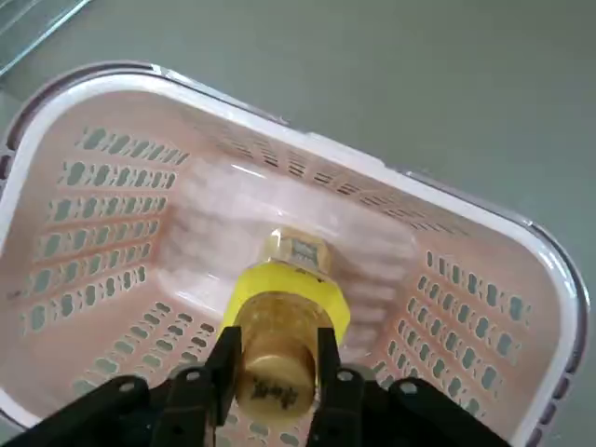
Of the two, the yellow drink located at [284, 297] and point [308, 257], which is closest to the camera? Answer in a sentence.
Looking at the yellow drink located at [284, 297] and point [308, 257], what sits nearer the lens is the yellow drink located at [284, 297].

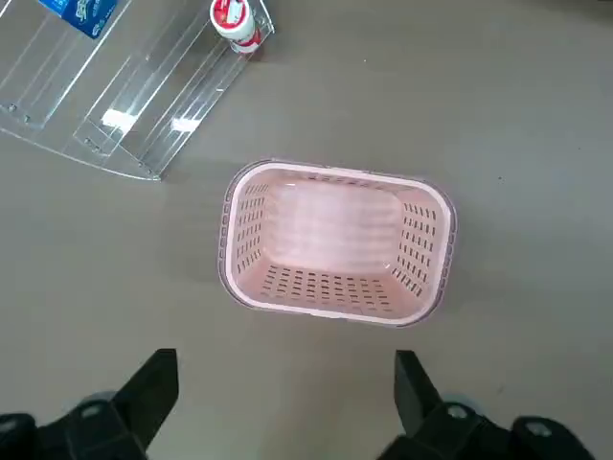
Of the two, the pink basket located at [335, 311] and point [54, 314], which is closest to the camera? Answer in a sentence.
Looking at the pink basket located at [335, 311] and point [54, 314], what sits nearer the lens is the pink basket located at [335, 311].

